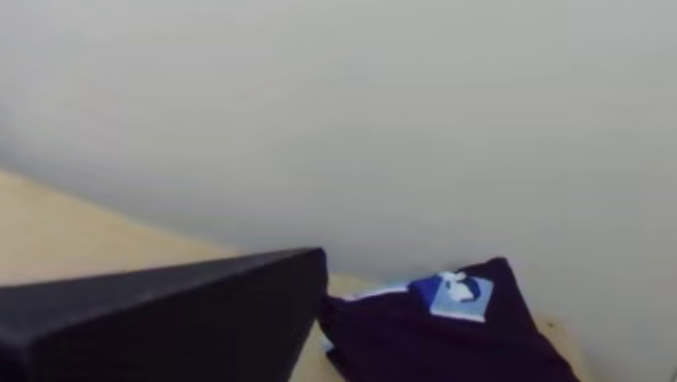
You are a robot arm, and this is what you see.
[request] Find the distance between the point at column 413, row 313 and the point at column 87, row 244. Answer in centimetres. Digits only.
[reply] 32.8
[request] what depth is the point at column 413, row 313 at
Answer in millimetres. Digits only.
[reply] 462
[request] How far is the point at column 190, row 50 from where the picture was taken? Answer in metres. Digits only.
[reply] 0.598
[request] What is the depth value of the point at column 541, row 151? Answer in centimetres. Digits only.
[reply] 62.6
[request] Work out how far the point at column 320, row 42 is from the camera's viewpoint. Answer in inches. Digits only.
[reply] 23.1
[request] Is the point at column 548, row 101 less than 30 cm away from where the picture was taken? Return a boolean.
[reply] false
